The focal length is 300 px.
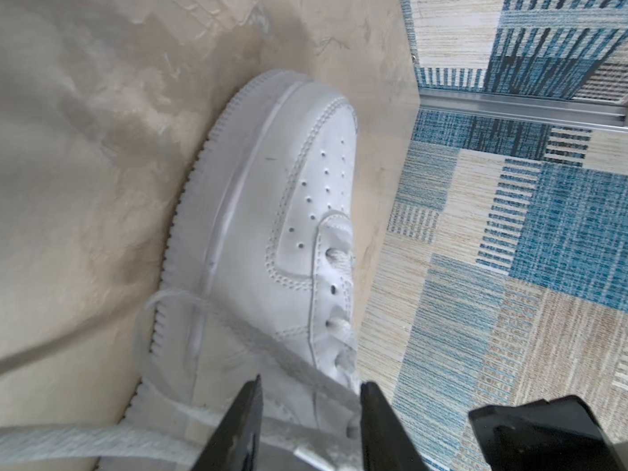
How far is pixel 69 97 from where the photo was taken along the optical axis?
89mm

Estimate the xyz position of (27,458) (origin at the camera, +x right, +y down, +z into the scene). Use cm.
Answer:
(-8.6, 6.2, 9.0)

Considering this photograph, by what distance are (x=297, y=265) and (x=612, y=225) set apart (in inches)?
26.69

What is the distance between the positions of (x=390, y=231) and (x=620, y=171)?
41.1cm

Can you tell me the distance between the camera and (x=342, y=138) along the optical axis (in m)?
0.144

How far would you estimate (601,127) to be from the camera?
0.532 metres

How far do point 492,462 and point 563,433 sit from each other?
5.2 cm

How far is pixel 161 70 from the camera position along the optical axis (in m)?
0.112

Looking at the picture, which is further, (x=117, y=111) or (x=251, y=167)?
(x=251, y=167)

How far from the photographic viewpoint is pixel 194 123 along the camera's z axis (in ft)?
0.431

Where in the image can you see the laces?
[85,443]

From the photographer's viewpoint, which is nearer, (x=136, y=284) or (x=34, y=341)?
(x=34, y=341)

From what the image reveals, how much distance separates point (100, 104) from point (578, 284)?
0.732 m

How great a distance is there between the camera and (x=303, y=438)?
4.06 inches

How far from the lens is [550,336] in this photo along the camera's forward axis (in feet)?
1.891

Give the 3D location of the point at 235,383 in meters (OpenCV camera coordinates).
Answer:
(-0.030, 0.053, 0.117)

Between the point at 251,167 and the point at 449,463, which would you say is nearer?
the point at 251,167

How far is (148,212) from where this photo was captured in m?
0.124
